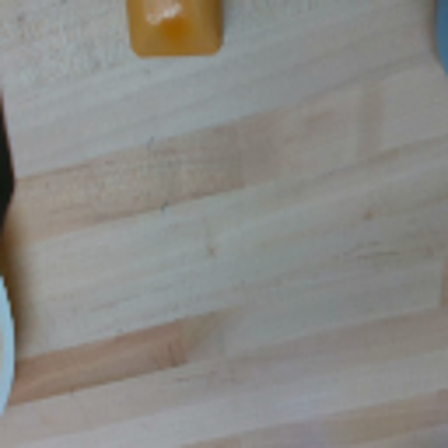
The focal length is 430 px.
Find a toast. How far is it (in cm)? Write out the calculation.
Location: (173, 26)
Opposite edges: (131, 28), (222, 28)
Size in the image = 222 − 131 = 91 px
Actual size ≈ 4.5 cm
Distance from the camera = focal length × actual size / size in the image = 430 × 4.5 / 91 = 21.3 cm
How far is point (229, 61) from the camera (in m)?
0.248
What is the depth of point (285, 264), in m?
0.309
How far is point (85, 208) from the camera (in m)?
0.285
